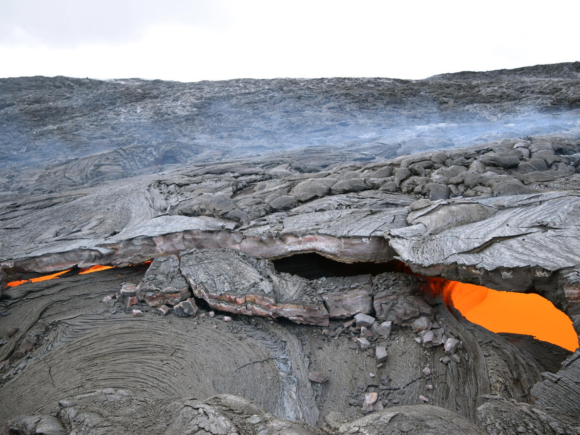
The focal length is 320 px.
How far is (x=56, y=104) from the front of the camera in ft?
53.9

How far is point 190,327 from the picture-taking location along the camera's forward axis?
422cm

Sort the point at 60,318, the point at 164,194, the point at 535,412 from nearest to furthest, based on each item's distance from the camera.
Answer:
the point at 535,412 < the point at 60,318 < the point at 164,194

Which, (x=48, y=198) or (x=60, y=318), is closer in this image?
(x=60, y=318)

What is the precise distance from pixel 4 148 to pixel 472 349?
18.2 meters

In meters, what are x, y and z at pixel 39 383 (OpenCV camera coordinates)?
(-2.77, 1.83, 3.54)

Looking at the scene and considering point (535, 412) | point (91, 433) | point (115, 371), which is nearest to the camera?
point (535, 412)

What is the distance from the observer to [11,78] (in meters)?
18.9

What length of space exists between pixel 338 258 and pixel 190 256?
87.5 inches

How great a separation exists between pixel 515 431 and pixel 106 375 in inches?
151

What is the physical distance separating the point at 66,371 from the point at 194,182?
4806 millimetres

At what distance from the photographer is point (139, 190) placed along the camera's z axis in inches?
300

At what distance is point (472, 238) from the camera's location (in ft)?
11.4

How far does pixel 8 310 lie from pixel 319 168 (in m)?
7.12

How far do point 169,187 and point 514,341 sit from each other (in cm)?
707

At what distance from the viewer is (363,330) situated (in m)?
4.02

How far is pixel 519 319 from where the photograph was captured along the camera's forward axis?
15.2 ft

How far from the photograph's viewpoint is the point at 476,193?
200 inches

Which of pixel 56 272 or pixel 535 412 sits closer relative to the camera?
pixel 535 412

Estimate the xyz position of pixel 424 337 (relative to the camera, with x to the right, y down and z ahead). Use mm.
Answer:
(1575, 1405, 3749)

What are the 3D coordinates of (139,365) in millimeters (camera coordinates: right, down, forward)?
(-1745, 1724, 3712)

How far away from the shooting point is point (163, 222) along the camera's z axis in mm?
5419

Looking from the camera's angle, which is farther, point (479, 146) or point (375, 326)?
point (479, 146)
